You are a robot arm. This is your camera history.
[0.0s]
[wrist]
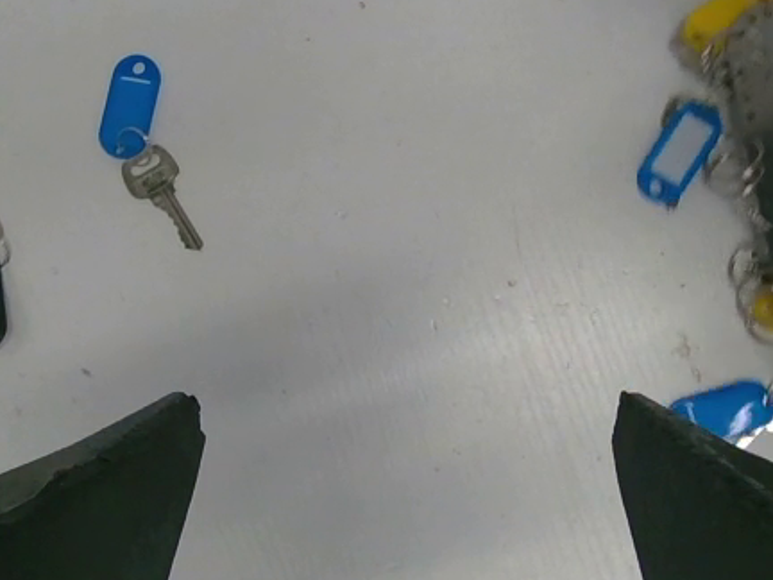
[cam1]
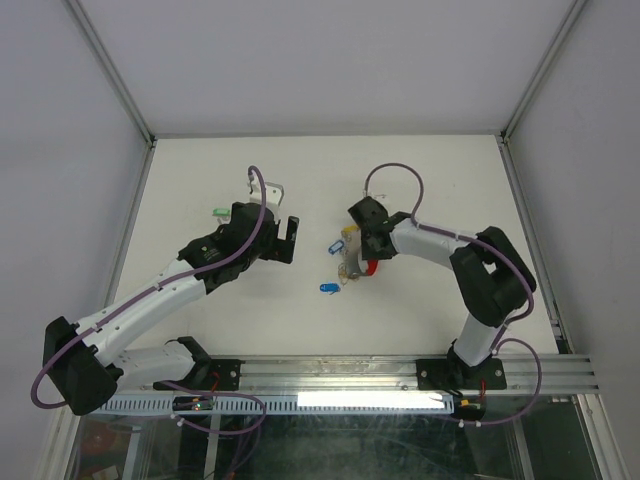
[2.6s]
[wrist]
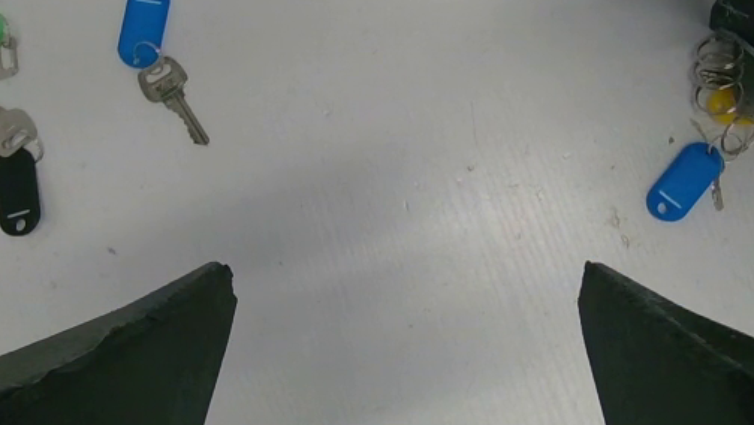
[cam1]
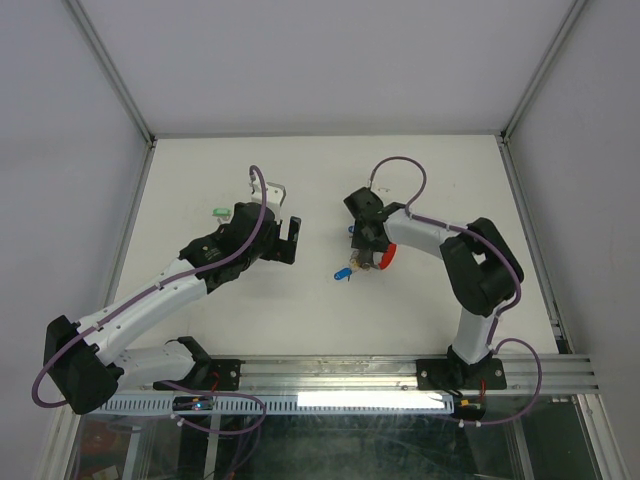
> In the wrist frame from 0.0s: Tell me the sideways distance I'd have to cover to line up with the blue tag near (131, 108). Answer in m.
Left: 0.129 m
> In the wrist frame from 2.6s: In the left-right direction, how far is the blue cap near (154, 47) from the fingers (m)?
Left: 0.137 m
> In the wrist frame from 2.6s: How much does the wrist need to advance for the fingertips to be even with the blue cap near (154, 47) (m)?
0.178 m
